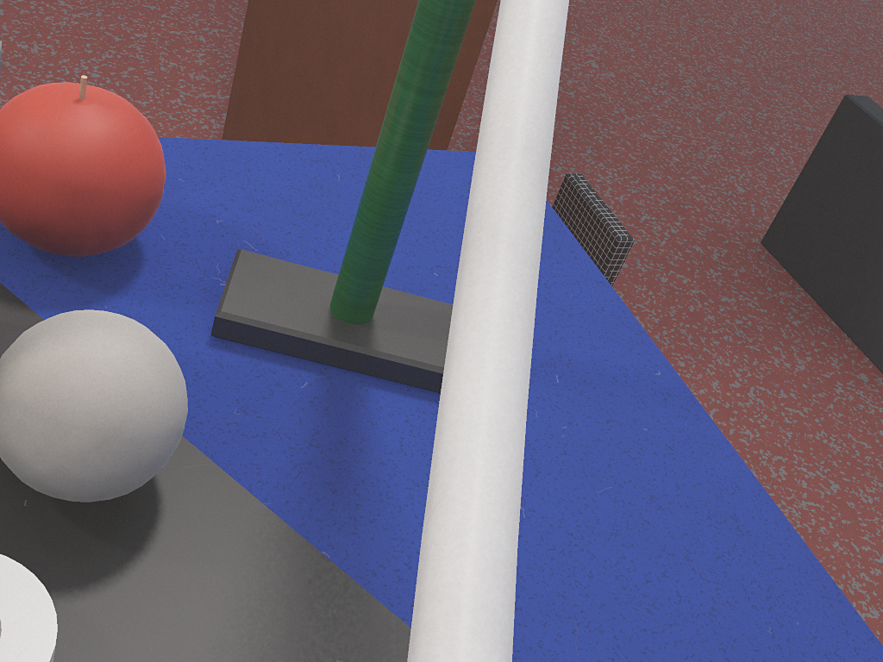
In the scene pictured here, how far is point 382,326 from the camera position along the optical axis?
0.495 m

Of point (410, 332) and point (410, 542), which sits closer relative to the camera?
point (410, 542)

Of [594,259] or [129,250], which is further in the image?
[594,259]

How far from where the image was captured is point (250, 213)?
22.03 inches

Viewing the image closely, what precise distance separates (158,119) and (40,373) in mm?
2048

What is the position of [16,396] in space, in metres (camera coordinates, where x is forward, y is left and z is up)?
(0.351, 0.136, -0.021)

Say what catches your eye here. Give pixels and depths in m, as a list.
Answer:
- ball (90, 406): 0.350 m

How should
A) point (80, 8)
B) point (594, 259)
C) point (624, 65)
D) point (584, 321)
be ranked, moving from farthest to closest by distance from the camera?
1. point (624, 65)
2. point (80, 8)
3. point (594, 259)
4. point (584, 321)

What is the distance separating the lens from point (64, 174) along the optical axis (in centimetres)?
44.5

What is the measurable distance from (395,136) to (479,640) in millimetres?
327

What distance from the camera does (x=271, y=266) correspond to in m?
0.505

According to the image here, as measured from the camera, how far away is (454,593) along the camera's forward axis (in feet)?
0.427

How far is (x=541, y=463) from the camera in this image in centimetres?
47.8

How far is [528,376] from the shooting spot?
0.156m

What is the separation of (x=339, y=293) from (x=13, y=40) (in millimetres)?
2170

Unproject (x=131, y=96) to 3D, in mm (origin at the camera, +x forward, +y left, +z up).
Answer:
(2332, 661, 501)

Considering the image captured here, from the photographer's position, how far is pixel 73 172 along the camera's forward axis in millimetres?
446

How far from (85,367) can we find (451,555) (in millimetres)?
248
